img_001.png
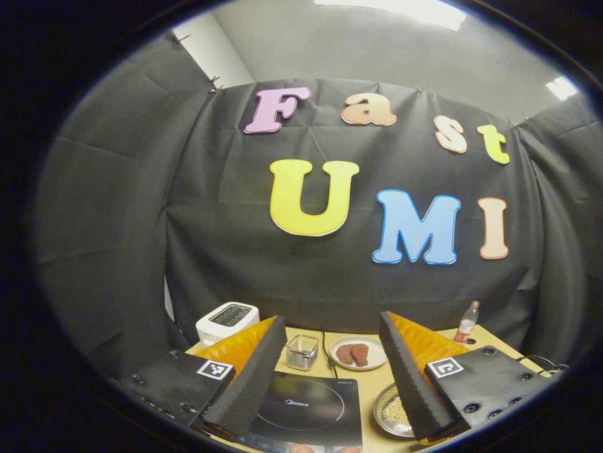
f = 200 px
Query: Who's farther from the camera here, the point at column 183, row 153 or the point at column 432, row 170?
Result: point at column 183, row 153
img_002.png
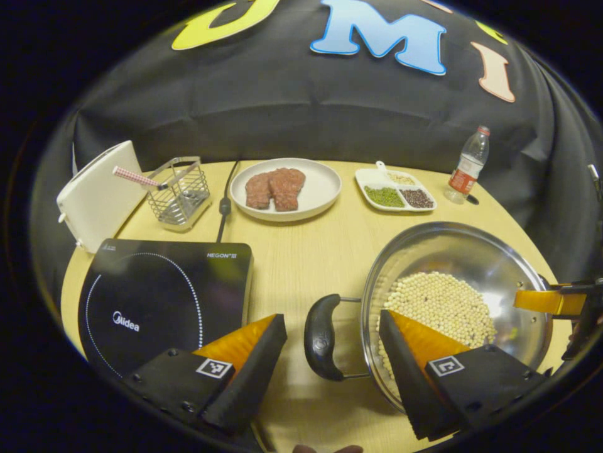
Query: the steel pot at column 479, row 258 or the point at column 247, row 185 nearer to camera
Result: steel pot at column 479, row 258
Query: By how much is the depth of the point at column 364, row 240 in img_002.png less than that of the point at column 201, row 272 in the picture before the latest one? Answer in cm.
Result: 46.6
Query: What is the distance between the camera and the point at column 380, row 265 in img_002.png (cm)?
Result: 15.6
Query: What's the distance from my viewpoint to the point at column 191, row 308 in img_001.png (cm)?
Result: 76.9
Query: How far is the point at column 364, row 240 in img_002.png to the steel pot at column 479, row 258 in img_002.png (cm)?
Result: 17.5
